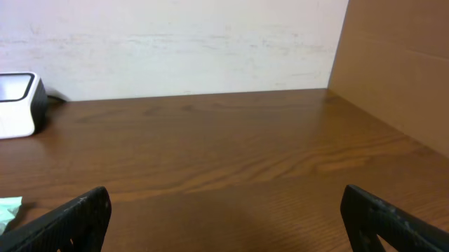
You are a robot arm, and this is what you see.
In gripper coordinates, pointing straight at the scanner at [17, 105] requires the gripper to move down.
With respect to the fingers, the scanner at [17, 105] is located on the left.
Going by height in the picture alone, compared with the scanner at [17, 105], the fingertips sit lower.
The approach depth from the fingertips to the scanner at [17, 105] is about 11.1 inches.
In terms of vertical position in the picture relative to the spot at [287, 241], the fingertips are further up.
